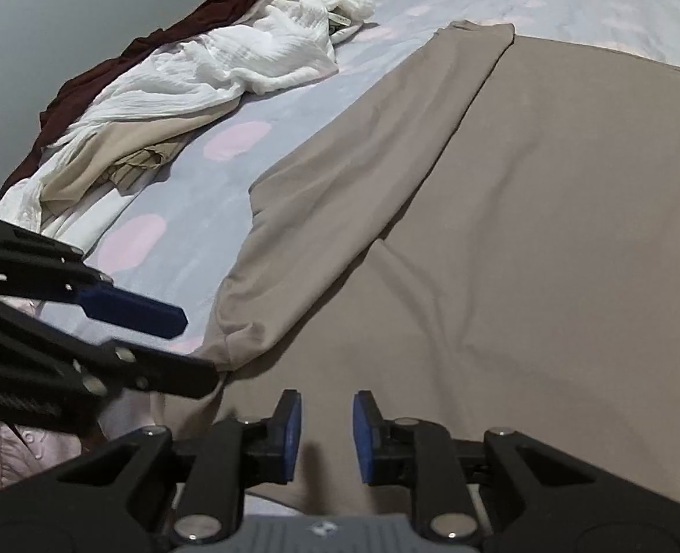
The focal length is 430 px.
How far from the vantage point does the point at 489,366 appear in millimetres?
182

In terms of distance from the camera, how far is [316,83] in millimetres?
466

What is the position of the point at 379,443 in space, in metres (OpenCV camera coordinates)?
(0.009, 0.039, 0.097)

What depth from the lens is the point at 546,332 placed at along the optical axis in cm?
18.6

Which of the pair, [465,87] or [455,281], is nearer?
[455,281]

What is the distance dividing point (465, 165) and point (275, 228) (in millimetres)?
135

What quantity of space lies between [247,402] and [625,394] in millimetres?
174

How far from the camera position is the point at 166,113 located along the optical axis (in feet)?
1.404

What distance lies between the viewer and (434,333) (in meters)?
0.201

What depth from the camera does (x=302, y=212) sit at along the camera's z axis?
281 mm

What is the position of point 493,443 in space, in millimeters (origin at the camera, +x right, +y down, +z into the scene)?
(32, 34, 83)

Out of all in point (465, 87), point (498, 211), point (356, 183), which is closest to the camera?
point (498, 211)

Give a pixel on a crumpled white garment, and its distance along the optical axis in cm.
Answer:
(230, 61), 46.3 cm

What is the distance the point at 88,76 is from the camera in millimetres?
444

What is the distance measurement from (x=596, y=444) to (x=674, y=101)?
0.342m

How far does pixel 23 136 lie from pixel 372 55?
4.517 ft

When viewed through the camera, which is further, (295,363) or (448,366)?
(295,363)

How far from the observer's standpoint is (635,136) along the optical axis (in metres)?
0.266
